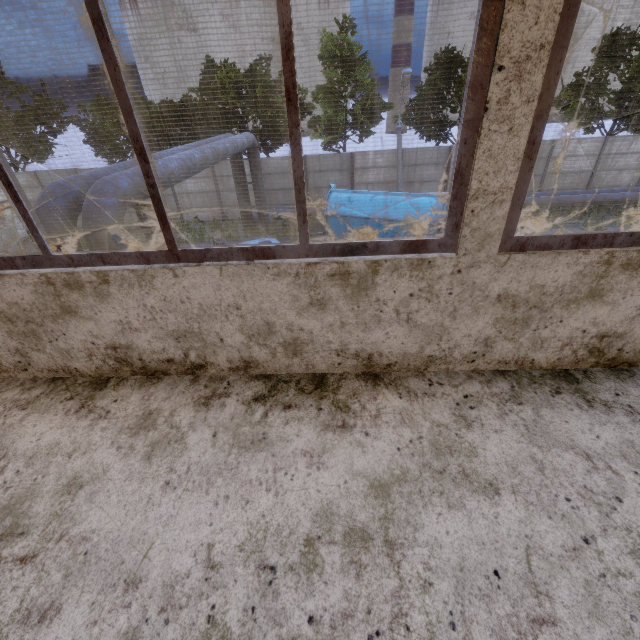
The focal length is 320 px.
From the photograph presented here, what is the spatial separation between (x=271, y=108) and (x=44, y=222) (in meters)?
17.7

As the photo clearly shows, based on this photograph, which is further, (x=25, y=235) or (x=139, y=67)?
(x=139, y=67)

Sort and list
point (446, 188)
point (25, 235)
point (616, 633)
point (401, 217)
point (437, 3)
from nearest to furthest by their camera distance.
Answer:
point (616, 633) < point (25, 235) < point (401, 217) < point (446, 188) < point (437, 3)

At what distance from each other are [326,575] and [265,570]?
239 millimetres

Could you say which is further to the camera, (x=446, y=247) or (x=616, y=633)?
(x=446, y=247)

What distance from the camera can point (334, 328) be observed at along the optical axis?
194 cm

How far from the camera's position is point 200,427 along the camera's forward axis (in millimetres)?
1835

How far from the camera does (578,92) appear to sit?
19.3 m

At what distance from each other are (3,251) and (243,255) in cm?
642

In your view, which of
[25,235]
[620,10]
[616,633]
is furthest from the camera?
[620,10]

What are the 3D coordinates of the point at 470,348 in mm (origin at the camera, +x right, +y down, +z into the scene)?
(936, 177, 1991)

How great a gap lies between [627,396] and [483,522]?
4.14ft

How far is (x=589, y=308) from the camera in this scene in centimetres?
180

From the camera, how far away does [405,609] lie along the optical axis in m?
1.13

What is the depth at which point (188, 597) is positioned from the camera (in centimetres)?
119

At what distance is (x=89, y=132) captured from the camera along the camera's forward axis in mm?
22312

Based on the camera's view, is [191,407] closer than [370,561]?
No

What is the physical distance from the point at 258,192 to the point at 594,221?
1788 centimetres

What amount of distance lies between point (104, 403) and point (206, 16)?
87.5 metres

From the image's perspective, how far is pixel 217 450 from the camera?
170 cm

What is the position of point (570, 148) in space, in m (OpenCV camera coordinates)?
(14.64, -10.02, 18.70)

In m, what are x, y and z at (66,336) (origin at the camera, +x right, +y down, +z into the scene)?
(-1.63, 0.11, 2.05)

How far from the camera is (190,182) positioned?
67.3ft
